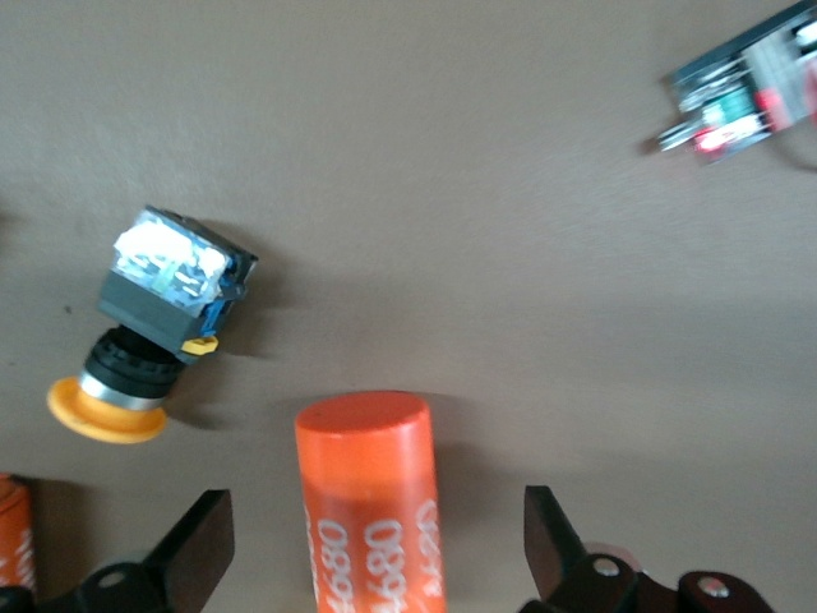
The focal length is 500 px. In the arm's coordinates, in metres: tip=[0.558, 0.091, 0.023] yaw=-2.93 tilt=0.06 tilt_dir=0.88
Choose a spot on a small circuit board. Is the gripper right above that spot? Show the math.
Small circuit board: pixel (741, 110)
Spot straight below the gripper: (381, 499)
Error right in the picture ≈ 0.122 m
Error up in the picture ≈ 0.127 m
Picture right, in the arm's axes = (cos(yaw), sin(yaw)) = (cos(-2.93), sin(-2.93)) = (-0.978, -0.210)
Picture up, in the arm's axes = (-sin(yaw), cos(yaw)) = (0.210, -0.978)
Move = error right · picture right + error up · picture up = 0.122 · (-0.978, -0.210) + 0.127 · (0.210, -0.978) = (-0.093, -0.150) m
Target = tip + move = (0.558, 0.091) + (-0.093, -0.150) = (0.465, -0.059) m
Distance to move = √((-0.093)² + (-0.150)²) = 0.176 m
Lined up (within 0.02 m)? 0.176 ≥ 0.02, so no
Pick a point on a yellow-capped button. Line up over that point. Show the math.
Yellow-capped button: pixel (153, 319)
Spot straight below the gripper: (381, 499)
Error right in the picture ≈ -0.075 m
Error up in the picture ≈ 0.060 m
Picture right, in the arm's axes = (cos(yaw), sin(yaw)) = (cos(-2.93), sin(-2.93)) = (-0.978, -0.210)
Picture up, in the arm's axes = (-sin(yaw), cos(yaw)) = (0.210, -0.978)
Move = error right · picture right + error up · picture up = -0.075 · (-0.978, -0.210) + 0.060 · (0.210, -0.978) = (0.086, -0.043) m
Target = tip + move = (0.558, 0.091) + (0.086, -0.043) = (0.644, 0.048) m
Distance to move = √(0.086² + (-0.043)²) = 0.096 m
Lined up already (within 0.02 m)? 0.096 ≥ 0.02, so no
